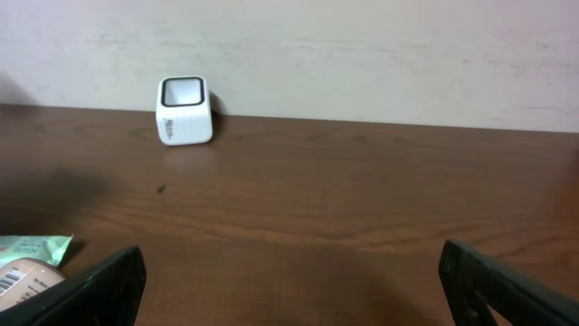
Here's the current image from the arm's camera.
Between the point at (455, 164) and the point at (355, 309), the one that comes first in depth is the point at (355, 309).
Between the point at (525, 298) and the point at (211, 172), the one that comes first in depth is the point at (525, 298).
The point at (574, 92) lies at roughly 53.5 cm from the camera.
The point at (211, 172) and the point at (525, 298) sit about 40.5 cm from each other.
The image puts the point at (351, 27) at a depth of 50.6 cm.
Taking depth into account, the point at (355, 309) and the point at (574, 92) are 60.2 cm apart.
